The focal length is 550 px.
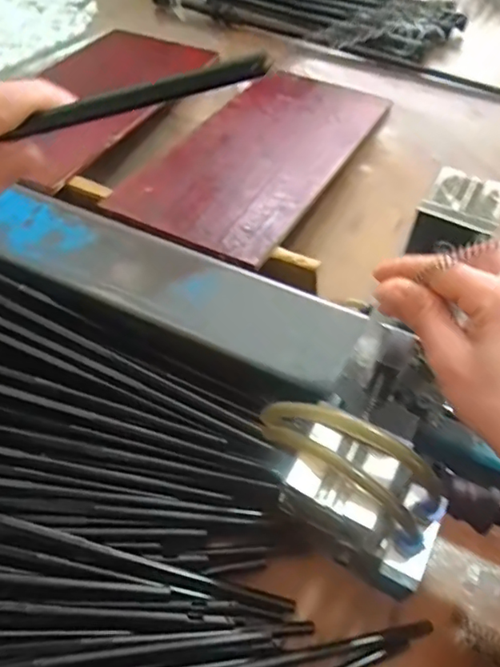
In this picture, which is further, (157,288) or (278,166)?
(278,166)

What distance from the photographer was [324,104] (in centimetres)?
67.9

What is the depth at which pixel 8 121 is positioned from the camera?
0.220 m

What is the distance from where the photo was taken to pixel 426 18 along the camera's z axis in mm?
756

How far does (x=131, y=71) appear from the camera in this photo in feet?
2.381

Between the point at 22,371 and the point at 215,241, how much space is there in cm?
19.6

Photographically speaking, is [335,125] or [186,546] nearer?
[186,546]

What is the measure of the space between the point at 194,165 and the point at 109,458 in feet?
1.021

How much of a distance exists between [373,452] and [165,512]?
0.618 ft

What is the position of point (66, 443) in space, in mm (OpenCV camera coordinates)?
(-142, 85, 426)

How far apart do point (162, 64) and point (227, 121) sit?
0.559ft

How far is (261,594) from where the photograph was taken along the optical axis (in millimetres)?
399

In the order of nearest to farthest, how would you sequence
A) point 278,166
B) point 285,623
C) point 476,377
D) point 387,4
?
point 476,377, point 285,623, point 278,166, point 387,4

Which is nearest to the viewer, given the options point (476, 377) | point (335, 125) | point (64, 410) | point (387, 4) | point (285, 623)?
point (476, 377)

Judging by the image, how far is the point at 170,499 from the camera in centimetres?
41.9

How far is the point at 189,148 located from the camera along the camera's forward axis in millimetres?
600

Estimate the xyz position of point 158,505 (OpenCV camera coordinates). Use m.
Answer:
(-0.070, 0.130, 0.416)

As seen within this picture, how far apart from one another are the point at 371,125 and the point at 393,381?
39.3 centimetres

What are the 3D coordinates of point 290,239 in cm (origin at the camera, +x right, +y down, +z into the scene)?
(4.4, -10.1, 60.1)

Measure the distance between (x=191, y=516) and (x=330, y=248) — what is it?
31.0 centimetres

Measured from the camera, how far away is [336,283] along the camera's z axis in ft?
1.832

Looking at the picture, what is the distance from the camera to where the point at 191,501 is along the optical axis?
42.1 centimetres
